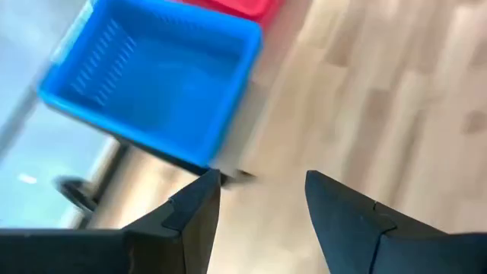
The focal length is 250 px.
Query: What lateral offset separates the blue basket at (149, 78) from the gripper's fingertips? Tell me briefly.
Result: Estimate: 114 millimeters to the left.
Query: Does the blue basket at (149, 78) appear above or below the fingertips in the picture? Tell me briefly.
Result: In the picture, the blue basket at (149, 78) is above the fingertips.
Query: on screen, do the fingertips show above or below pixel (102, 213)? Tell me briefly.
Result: In the 2D image, the fingertips are above pixel (102, 213).
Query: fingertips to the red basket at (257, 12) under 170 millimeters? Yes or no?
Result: No
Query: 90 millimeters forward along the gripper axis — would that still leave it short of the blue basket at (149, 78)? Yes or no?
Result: Yes
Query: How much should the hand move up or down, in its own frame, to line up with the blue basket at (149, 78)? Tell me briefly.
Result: Estimate: 26 millimeters up.
